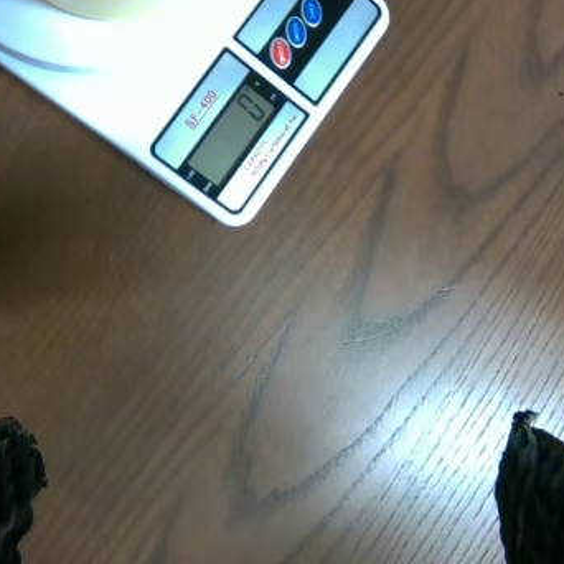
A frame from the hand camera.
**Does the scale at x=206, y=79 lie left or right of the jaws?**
left

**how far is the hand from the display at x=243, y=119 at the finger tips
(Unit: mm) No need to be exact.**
212 mm

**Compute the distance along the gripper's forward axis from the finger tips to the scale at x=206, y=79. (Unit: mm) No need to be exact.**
214 mm

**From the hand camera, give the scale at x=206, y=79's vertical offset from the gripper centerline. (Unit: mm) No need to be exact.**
38 mm up

